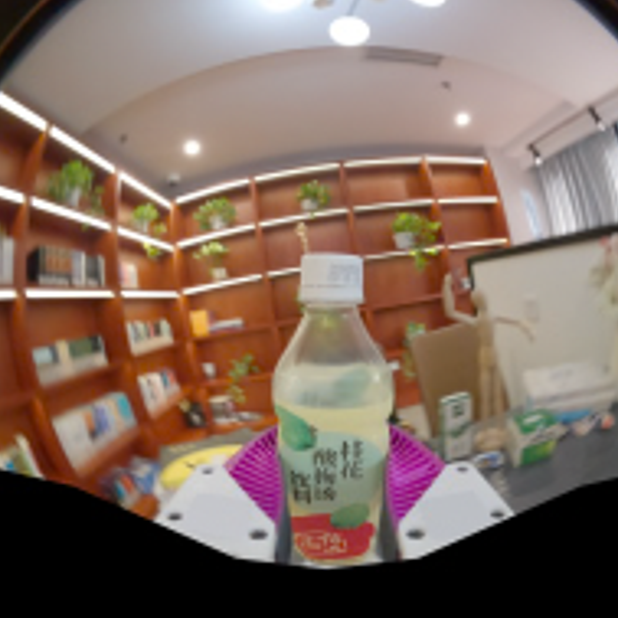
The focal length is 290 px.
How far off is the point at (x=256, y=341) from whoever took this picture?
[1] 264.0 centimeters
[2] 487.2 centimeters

[1] 264.0 centimeters

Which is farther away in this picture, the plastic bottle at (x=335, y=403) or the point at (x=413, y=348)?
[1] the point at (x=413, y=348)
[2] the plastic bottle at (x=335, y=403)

[1] the point at (x=413, y=348)

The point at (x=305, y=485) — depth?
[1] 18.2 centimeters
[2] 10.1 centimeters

[2] 10.1 centimeters

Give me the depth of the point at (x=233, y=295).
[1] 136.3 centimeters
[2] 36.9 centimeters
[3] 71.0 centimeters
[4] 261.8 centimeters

[4] 261.8 centimeters

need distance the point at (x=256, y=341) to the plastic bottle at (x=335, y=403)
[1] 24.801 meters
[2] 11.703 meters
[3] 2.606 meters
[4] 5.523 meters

[3] 2.606 meters

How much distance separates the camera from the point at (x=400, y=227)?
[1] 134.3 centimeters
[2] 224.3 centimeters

[2] 224.3 centimeters

